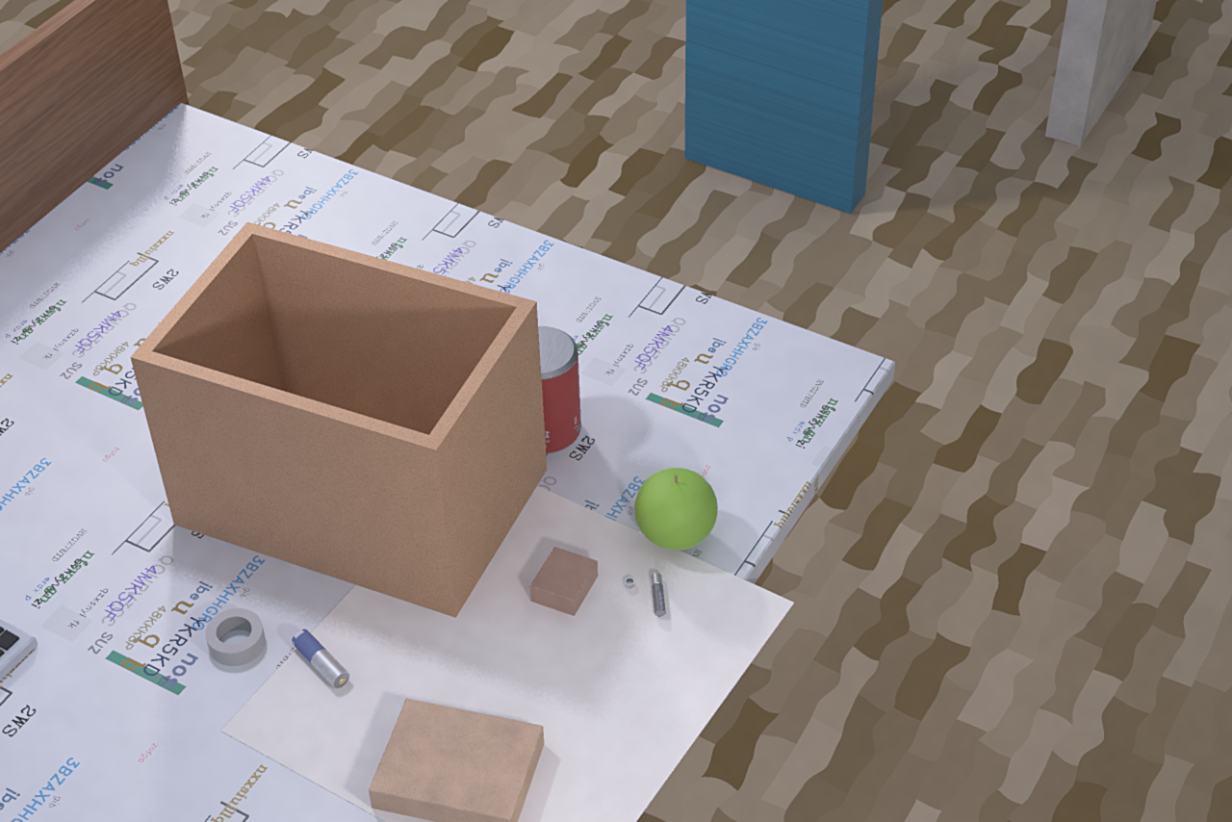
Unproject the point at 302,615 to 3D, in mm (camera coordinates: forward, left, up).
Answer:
(1815, 286, -187)

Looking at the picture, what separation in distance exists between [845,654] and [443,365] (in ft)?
3.234

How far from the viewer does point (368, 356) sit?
191.0 centimetres

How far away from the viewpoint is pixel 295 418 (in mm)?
1702

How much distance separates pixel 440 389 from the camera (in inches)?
74.77

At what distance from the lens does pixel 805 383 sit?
6.623ft

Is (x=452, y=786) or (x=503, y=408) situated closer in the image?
(x=452, y=786)

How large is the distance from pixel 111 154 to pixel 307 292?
53.8 centimetres

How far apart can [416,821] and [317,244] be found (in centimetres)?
54.3

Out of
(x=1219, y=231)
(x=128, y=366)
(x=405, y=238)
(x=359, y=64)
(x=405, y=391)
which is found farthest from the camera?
(x=359, y=64)

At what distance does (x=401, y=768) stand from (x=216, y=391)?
36.3 centimetres

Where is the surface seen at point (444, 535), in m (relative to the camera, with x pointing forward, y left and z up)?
(1.730, 0.150, -0.109)

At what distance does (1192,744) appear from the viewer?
2545mm

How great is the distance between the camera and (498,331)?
71.27 inches

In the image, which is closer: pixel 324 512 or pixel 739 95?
pixel 324 512

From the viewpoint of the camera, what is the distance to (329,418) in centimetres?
168.3

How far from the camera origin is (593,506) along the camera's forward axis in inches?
74.96
